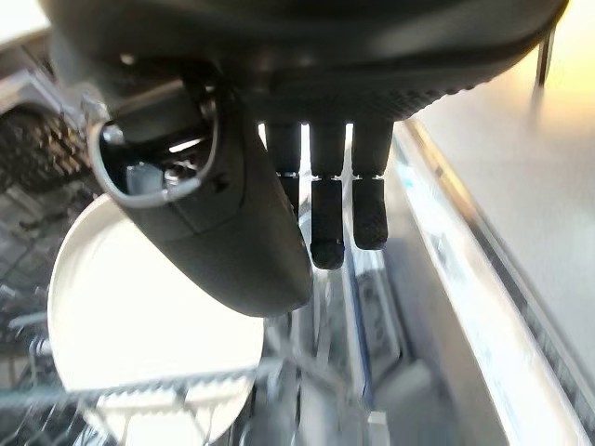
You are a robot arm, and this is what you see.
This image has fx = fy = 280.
the surface at x=316, y=167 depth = 0.133 meters
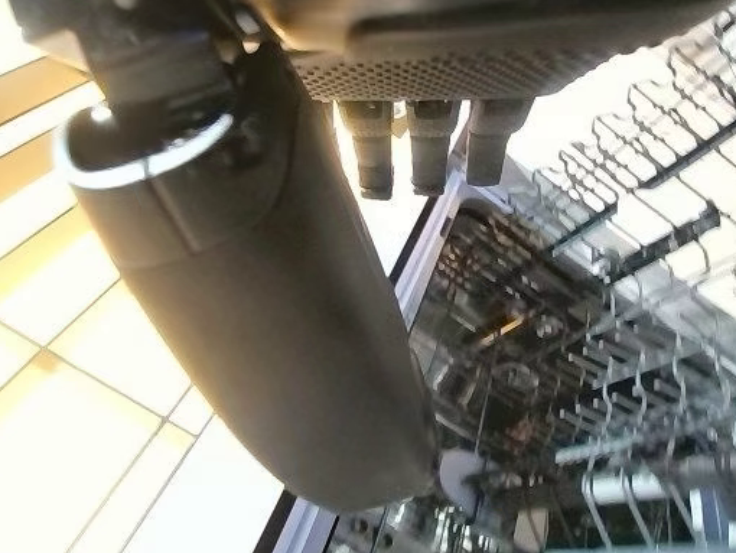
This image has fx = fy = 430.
the surface at x=352, y=289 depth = 0.068 meters
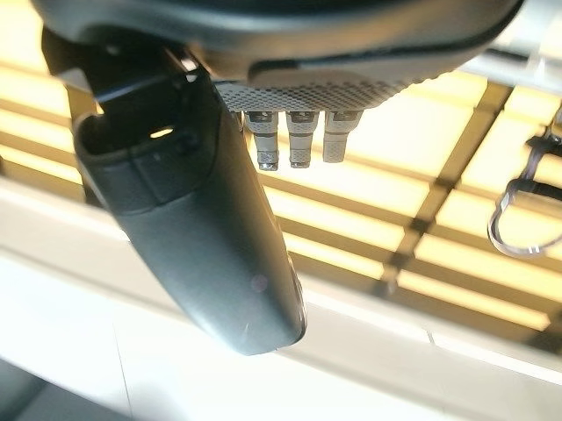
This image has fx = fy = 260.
the surface at x=147, y=160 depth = 0.053 meters
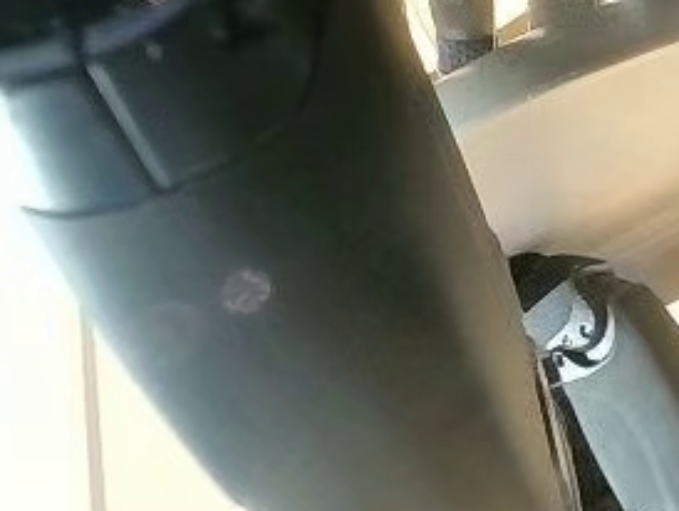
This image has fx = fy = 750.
the surface at x=496, y=380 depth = 0.075 meters
